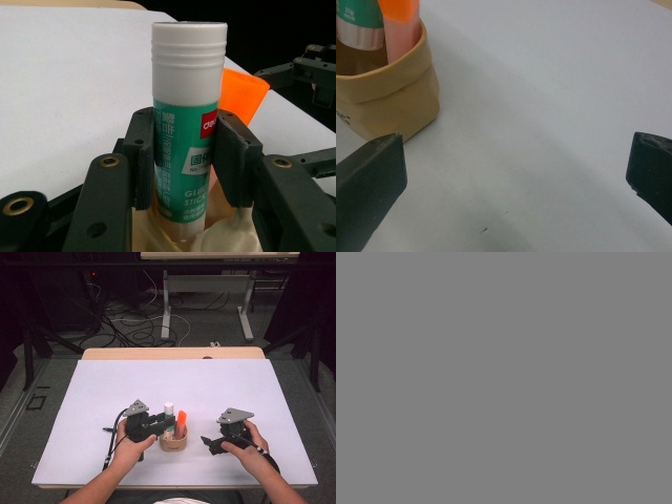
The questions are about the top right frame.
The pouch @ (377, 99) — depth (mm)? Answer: Approx. 120 millimetres
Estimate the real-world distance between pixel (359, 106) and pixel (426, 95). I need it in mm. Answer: Approx. 41 millimetres
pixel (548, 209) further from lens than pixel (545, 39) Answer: No
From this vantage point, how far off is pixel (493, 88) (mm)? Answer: Approx. 211 millimetres
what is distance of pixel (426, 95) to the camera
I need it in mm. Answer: Approx. 150 millimetres
